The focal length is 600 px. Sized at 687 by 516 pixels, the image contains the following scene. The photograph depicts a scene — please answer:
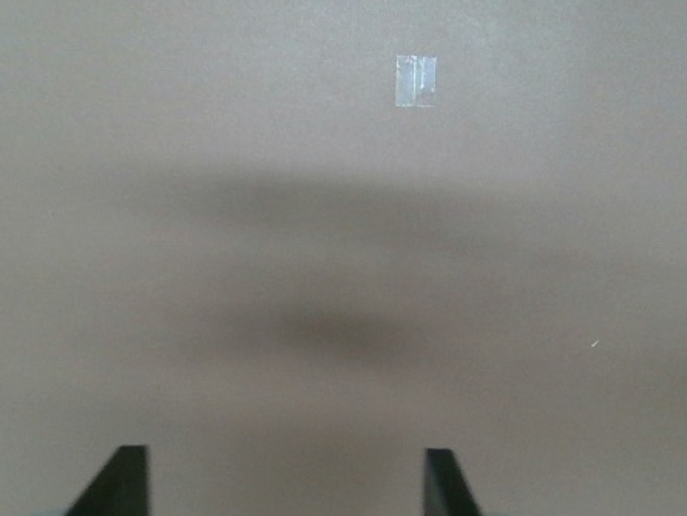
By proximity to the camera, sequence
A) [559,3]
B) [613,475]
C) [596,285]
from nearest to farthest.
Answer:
[559,3] < [596,285] < [613,475]

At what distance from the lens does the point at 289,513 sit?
0.45 meters

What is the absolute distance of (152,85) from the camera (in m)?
0.37

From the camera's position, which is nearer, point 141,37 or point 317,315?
point 141,37

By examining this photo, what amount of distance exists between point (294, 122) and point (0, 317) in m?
0.25

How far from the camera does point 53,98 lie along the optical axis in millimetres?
374

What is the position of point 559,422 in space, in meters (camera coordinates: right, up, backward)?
(0.149, -0.113, -0.419)

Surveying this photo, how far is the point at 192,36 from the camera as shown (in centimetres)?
36.1

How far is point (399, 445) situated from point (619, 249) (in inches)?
7.86

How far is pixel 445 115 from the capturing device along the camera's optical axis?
0.37 m

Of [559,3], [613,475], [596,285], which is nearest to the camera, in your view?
[559,3]

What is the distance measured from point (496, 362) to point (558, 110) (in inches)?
6.63

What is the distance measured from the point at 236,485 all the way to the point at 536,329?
9.61 inches

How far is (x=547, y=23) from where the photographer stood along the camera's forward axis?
0.35 meters

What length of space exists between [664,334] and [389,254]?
189mm

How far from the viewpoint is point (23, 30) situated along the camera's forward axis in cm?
36.4

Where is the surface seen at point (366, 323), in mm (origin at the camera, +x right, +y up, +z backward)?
(15, -44, -406)

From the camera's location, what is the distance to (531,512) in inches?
17.23

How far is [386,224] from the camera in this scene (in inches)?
15.24

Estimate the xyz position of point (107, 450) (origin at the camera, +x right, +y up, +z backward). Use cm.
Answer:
(-17.6, -14.3, -44.1)

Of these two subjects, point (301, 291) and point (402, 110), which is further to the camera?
point (301, 291)

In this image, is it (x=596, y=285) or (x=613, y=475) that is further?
(x=613, y=475)

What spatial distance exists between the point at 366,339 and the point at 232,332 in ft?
0.30
